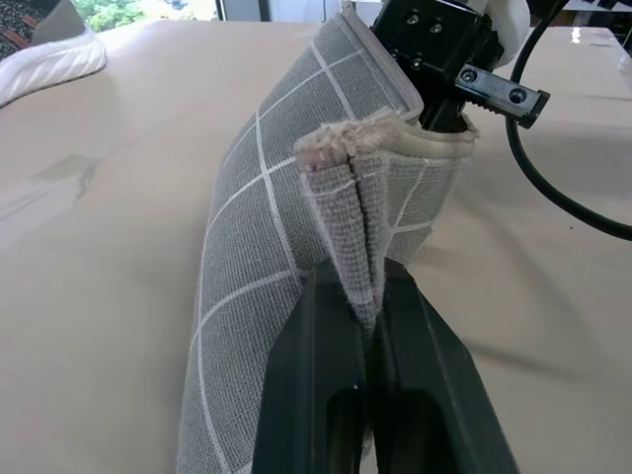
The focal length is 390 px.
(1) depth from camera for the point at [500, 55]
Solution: 15.1 centimetres
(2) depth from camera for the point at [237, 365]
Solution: 9.7 centimetres
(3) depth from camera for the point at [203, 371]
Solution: 10.6 centimetres
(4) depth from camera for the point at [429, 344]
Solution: 6.2 centimetres
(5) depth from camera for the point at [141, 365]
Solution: 13.8 centimetres
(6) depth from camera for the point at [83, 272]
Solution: 17.9 centimetres
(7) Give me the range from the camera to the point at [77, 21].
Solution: 37.3 centimetres
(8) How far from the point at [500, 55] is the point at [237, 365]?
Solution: 14.8 centimetres
